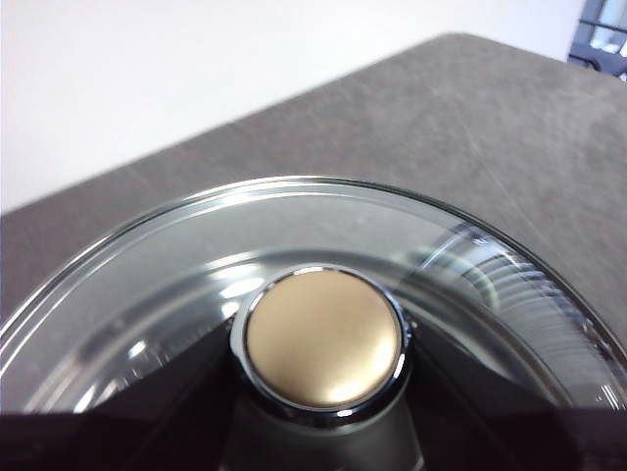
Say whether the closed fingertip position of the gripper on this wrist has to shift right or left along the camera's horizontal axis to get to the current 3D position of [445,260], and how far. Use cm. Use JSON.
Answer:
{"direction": "right", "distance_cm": 5.1}

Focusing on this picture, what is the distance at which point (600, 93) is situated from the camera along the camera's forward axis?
2.269 ft

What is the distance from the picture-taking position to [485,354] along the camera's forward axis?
163mm

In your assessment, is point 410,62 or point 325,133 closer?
point 325,133

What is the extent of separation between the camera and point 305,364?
0.321 ft

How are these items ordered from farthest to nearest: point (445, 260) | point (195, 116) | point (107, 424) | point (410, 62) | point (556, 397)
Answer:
point (410, 62), point (195, 116), point (445, 260), point (556, 397), point (107, 424)

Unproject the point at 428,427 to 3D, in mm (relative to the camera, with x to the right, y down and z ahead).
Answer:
(27, 48, 113)

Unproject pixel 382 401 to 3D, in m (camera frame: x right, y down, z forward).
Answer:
(0.013, 0.035, 0.096)

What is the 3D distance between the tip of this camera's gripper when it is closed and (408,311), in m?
0.056

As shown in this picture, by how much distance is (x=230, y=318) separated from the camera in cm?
12.3

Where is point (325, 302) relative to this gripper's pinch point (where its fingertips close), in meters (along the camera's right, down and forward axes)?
(0.001, -0.011, -0.024)

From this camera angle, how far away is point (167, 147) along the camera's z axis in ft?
2.027

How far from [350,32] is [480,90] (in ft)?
0.760

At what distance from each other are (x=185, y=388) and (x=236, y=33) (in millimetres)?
603

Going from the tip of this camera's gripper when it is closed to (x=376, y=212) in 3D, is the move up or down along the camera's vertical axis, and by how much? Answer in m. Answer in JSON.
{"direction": "up", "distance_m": 0.037}

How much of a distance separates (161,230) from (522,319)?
0.482ft

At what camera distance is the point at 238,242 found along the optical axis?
19.2 cm

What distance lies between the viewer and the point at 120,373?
6.27 inches

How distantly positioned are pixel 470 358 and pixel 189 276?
0.396 feet

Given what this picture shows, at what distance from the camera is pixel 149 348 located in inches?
6.52

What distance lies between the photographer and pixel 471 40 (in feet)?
2.849

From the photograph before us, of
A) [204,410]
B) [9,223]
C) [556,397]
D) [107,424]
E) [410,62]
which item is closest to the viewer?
[107,424]

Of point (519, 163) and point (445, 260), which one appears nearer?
point (445, 260)

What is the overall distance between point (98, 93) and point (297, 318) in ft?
1.739

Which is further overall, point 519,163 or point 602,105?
point 602,105

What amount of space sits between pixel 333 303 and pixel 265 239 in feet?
0.299

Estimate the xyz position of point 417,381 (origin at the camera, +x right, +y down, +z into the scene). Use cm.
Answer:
(2.6, 3.8, 11.8)
